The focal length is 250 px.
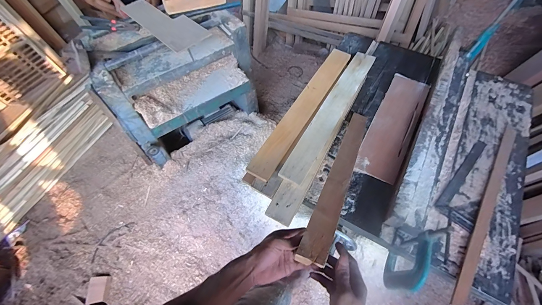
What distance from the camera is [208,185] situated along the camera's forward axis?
4.463 feet

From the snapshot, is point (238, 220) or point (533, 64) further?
point (533, 64)

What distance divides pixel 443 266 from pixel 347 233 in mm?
588

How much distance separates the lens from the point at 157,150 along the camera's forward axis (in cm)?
131.5

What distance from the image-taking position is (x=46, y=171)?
1817 mm

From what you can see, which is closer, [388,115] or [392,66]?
[388,115]

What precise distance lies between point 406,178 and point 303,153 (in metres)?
0.293

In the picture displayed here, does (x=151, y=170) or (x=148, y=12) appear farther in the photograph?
(x=151, y=170)

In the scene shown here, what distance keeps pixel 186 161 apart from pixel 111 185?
24.00 inches

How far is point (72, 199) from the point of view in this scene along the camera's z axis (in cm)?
166.2

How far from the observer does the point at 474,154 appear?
2.616 ft

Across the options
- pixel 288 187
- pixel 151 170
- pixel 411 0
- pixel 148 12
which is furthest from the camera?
pixel 411 0

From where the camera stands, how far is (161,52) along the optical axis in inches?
44.38

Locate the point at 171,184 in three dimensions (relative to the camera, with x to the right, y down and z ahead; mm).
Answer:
(-568, 181, 1439)

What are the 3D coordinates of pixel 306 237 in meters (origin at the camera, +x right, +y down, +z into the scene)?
(0.061, 0.147, 0.434)

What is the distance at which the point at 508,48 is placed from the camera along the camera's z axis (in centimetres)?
200.5

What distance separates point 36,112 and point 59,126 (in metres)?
0.258

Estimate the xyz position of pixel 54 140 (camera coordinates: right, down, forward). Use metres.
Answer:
(-1.646, -0.094, 1.915)

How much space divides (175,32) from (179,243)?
102.5cm

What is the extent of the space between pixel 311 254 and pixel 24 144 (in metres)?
2.493

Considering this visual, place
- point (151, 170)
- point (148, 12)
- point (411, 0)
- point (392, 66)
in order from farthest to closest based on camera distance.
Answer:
point (411, 0)
point (151, 170)
point (148, 12)
point (392, 66)

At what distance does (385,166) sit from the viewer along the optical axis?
78.2 cm

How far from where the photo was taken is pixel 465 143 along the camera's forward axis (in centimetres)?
82.1
